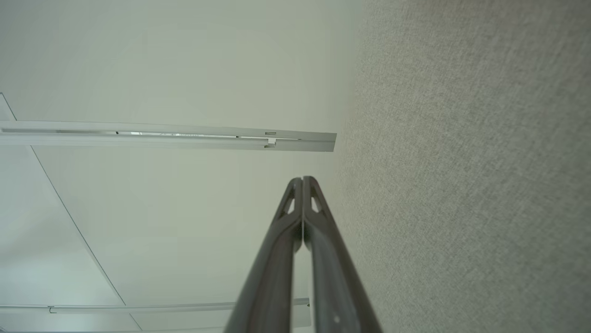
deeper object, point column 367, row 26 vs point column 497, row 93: point column 367, row 26
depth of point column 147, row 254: 0.976 m
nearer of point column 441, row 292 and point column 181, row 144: point column 441, row 292
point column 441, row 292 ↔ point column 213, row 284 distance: 1.218 m
